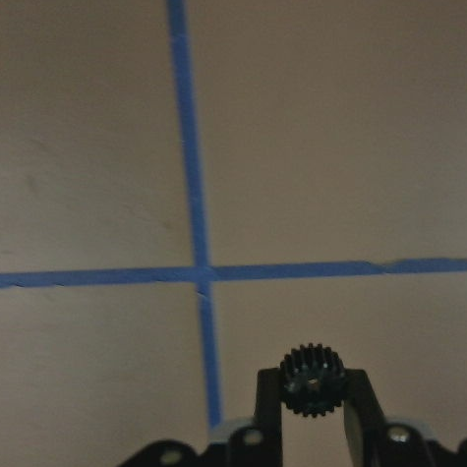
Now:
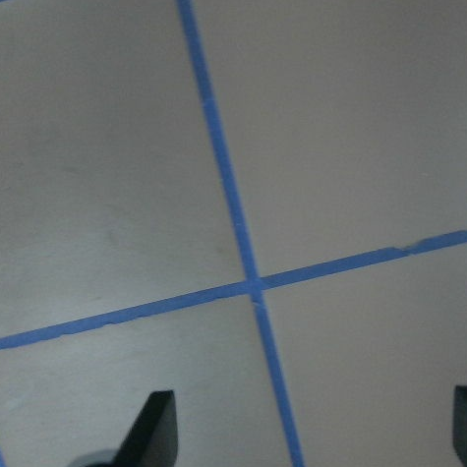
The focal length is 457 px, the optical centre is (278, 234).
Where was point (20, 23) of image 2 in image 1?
out of view
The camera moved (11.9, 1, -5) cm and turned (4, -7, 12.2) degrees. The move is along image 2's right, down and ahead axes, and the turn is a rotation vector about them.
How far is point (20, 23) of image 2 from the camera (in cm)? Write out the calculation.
Same point in image 1: out of view, so can't triangulate
Depth ~ 31.1 cm
